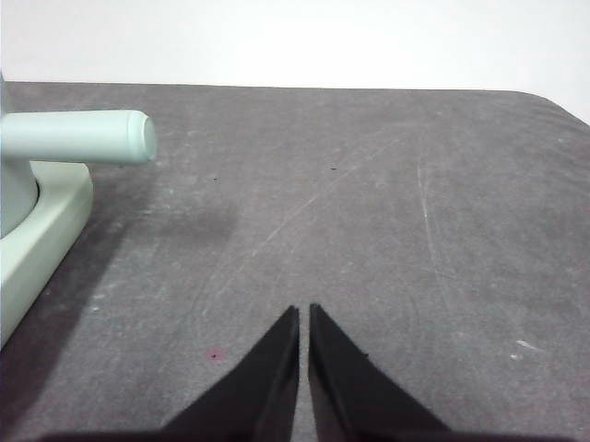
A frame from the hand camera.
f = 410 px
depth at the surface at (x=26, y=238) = 9.6 in
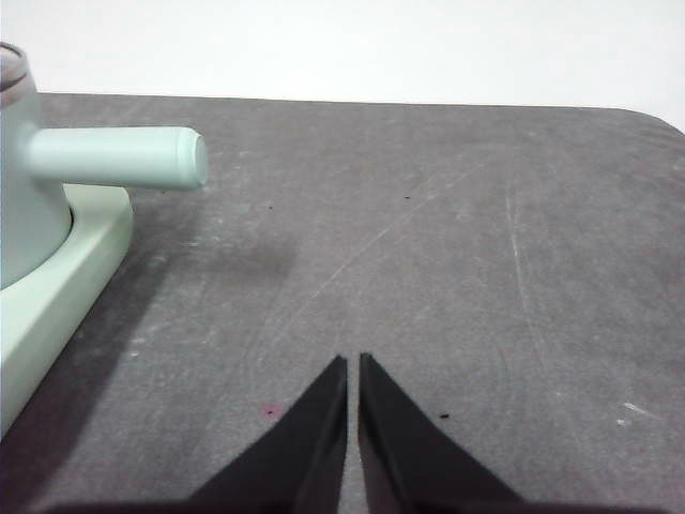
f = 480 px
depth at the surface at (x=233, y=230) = 15.3 in
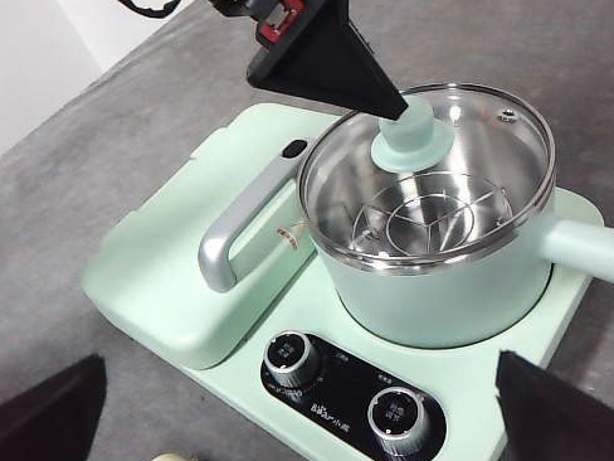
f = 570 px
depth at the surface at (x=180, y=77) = 33.9 in
